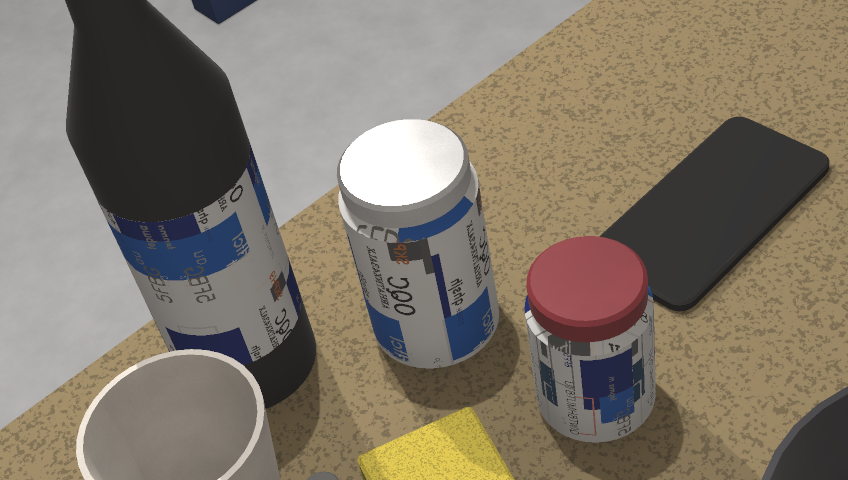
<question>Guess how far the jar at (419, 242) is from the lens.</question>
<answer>~59.8 cm</answer>
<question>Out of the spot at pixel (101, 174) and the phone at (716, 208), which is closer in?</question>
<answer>The spot at pixel (101, 174)</answer>
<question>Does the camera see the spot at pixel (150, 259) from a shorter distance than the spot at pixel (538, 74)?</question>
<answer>Yes</answer>
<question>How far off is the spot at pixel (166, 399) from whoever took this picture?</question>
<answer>~57.6 cm</answer>
